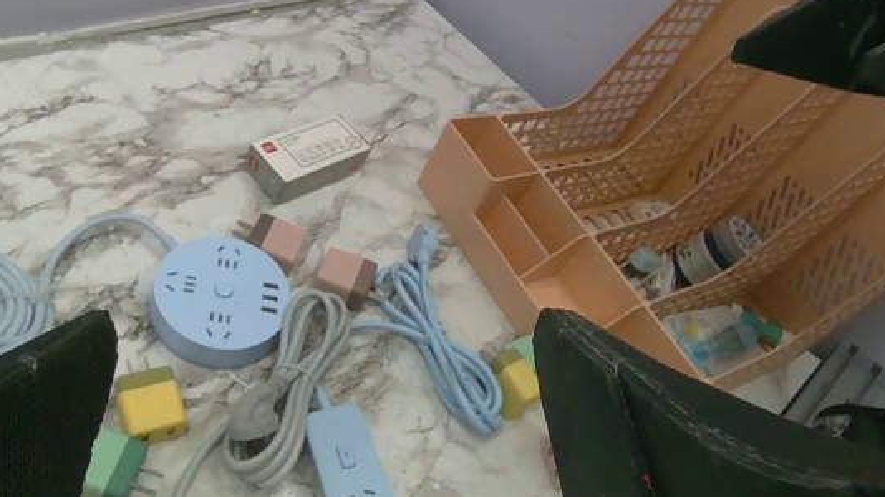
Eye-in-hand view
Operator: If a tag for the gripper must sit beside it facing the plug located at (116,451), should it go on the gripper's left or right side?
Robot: left
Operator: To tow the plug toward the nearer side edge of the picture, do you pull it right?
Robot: no
